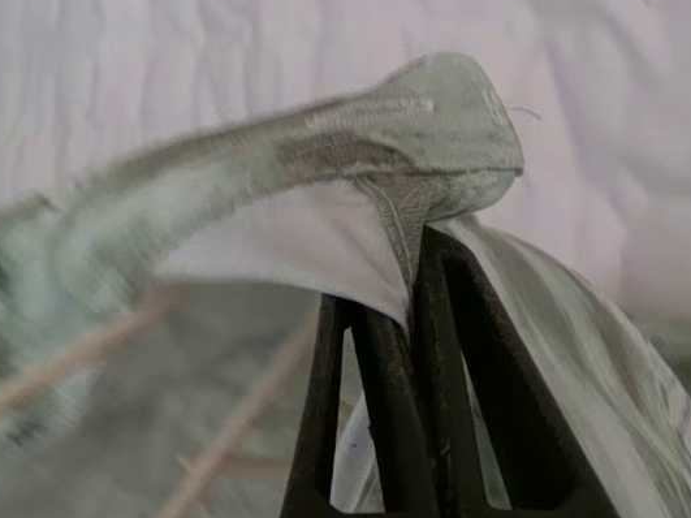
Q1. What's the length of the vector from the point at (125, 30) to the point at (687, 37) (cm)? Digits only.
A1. 42.8

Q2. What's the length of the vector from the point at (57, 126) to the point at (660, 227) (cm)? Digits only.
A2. 54.1

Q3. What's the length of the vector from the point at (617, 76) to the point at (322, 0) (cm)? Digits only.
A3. 18.3

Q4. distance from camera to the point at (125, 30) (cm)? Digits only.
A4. 60.8

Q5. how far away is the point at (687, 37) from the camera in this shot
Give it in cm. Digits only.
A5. 29.6

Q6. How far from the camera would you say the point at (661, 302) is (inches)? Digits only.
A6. 11.9

